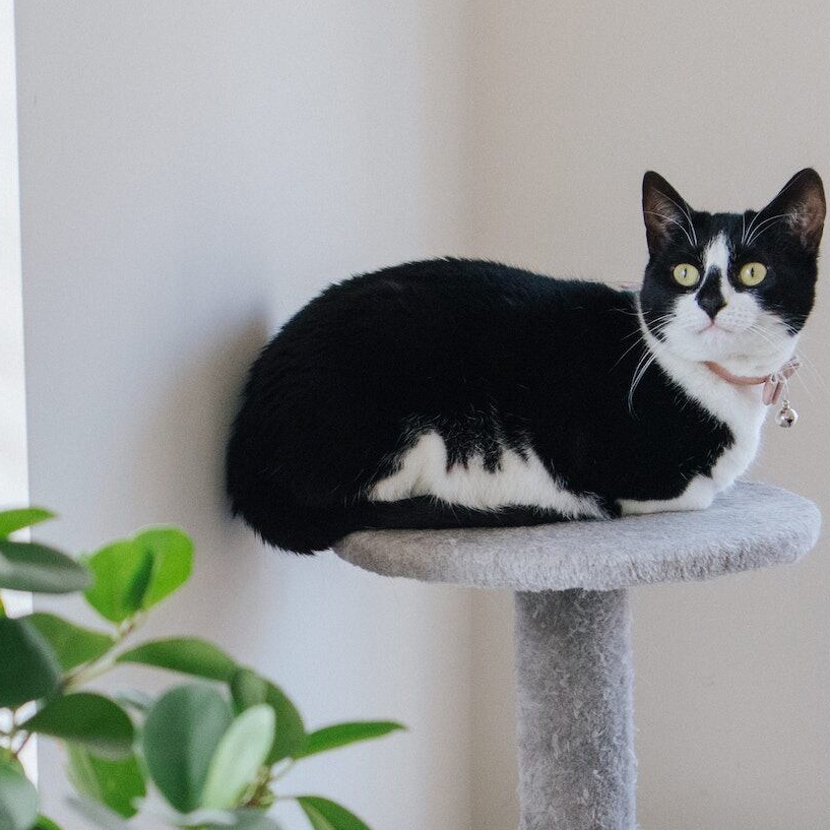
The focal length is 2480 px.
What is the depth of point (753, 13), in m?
2.117
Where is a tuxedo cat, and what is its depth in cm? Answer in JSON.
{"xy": [527, 381], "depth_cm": 176.8}
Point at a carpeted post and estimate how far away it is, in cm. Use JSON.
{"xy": [576, 782], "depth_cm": 173.2}
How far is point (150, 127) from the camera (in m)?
1.661
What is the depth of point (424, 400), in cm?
176.4
